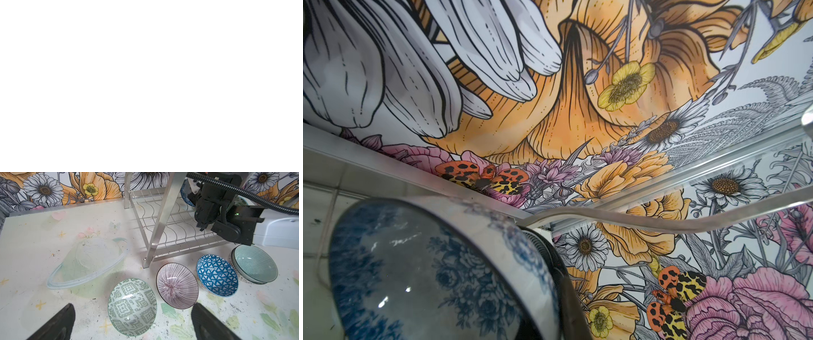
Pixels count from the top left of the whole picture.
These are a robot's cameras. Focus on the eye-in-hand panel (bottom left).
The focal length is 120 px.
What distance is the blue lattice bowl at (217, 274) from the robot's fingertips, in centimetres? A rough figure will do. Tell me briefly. Around 39 centimetres, I'd say.
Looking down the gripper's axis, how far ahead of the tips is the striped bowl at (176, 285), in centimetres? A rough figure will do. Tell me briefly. Close to 20 centimetres.
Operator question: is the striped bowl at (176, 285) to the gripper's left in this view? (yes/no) No.
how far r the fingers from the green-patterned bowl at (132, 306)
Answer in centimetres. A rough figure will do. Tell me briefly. The fingertips are 26 centimetres from the green-patterned bowl at (132, 306).
